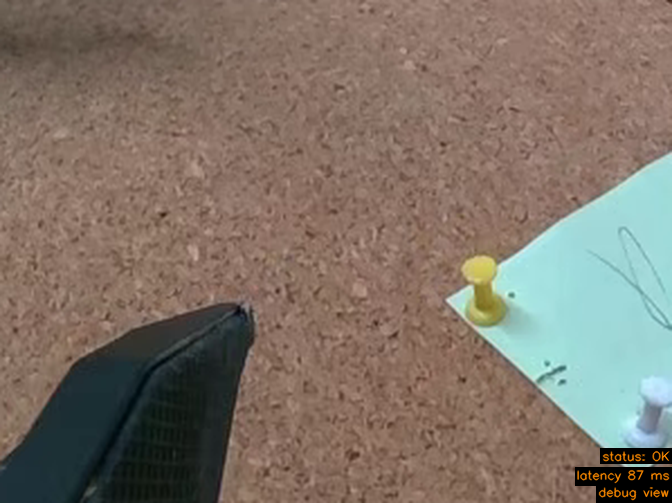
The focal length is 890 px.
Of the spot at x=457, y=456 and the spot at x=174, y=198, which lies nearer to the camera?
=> the spot at x=457, y=456
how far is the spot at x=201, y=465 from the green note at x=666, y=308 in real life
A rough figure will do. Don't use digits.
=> four inches
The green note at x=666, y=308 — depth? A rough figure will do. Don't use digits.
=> six inches
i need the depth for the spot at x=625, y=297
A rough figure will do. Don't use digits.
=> seven inches
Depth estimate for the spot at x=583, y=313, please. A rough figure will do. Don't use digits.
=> six inches
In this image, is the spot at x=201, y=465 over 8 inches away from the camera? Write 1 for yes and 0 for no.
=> 0
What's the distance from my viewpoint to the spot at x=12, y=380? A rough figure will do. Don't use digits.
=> seven inches
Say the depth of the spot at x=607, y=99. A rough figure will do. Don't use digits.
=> eight inches
